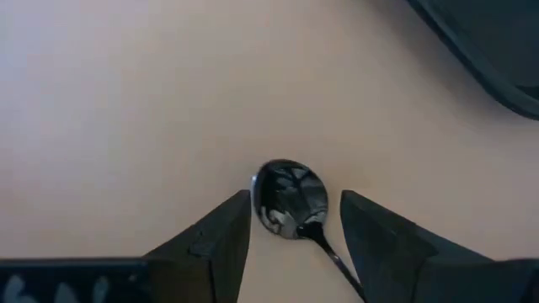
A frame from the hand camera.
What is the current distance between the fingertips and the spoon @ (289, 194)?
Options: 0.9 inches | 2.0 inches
0.9 inches
